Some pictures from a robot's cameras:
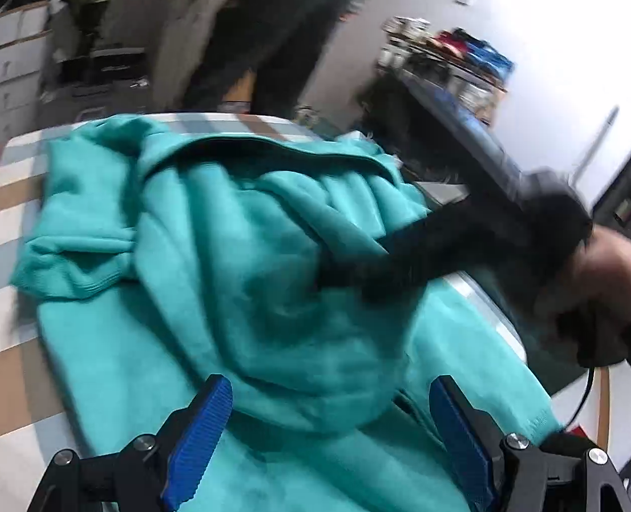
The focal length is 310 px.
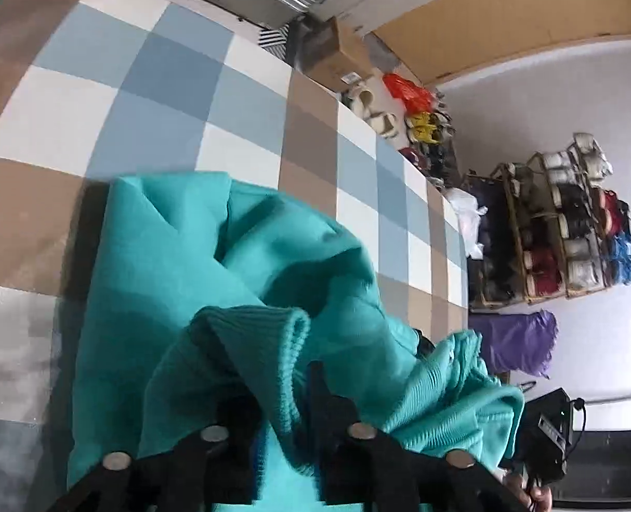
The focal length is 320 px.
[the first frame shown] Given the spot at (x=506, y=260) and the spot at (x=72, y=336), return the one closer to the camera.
That's the spot at (x=506, y=260).
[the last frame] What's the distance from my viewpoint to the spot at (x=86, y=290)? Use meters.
Roughly 0.113 m.
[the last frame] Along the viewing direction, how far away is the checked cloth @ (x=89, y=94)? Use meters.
It's roughly 0.120 m from the lens.
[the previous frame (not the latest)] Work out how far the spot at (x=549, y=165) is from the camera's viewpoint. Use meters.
About 1.086 m.
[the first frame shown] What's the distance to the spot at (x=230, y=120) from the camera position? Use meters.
Looks like 0.534 m.
